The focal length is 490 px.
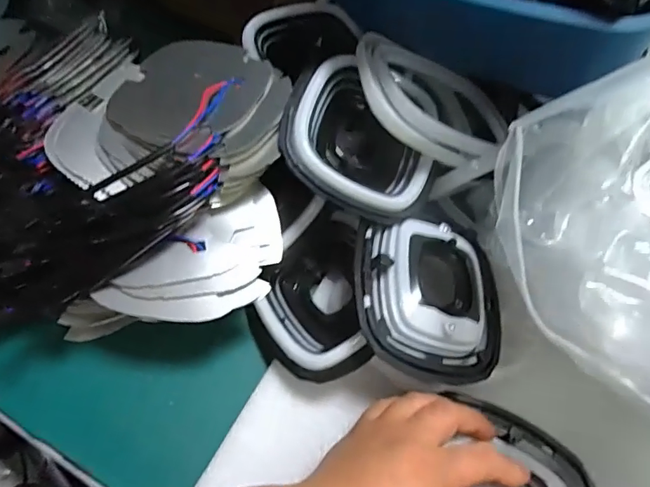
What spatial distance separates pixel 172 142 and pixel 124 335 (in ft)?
0.59

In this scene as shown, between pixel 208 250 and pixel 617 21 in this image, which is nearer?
pixel 617 21

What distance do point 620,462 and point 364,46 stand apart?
0.38 metres

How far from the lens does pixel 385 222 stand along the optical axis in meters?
0.38

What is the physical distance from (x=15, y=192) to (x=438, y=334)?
13.45 inches

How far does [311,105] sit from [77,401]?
29.9 cm

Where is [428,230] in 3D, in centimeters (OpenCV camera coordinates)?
(7.9, -1.0, 37.5)

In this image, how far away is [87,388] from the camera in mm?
392

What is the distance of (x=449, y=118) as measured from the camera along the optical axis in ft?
1.46

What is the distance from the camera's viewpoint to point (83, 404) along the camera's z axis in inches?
15.18

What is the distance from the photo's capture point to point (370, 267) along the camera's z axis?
0.35 m

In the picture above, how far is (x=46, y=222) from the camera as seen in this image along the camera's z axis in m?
0.36

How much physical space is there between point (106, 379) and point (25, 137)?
208 mm

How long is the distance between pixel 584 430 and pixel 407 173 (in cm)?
25.4

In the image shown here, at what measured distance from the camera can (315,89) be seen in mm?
380

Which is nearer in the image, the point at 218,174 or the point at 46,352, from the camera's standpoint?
the point at 218,174

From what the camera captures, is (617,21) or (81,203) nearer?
(617,21)

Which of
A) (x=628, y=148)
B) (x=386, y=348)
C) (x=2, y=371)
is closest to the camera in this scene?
(x=628, y=148)

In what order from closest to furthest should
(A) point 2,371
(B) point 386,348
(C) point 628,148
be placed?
(C) point 628,148 < (B) point 386,348 < (A) point 2,371

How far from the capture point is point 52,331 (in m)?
0.40

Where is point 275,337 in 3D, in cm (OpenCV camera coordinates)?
(-3.8, 7.2, 37.5)

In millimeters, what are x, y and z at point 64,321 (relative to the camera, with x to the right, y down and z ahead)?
(-218, 66, 403)

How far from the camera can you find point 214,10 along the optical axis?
23.18 inches
